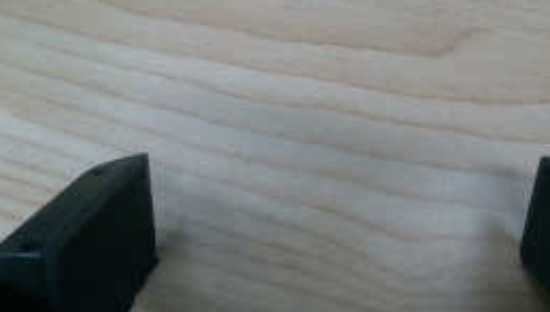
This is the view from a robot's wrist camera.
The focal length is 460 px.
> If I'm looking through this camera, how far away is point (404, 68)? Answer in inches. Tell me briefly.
About 4.8 inches from the camera.
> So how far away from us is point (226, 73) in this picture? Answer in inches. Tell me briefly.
Roughly 4.9 inches.
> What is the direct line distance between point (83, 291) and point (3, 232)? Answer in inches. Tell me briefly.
Approximately 2.1 inches.
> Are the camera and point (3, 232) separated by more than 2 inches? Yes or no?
yes
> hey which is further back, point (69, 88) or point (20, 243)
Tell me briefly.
Point (69, 88), I'd say.
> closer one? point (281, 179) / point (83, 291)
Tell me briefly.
Pretty sure it's point (83, 291).
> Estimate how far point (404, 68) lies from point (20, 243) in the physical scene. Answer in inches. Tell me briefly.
My estimate is 3.9 inches.
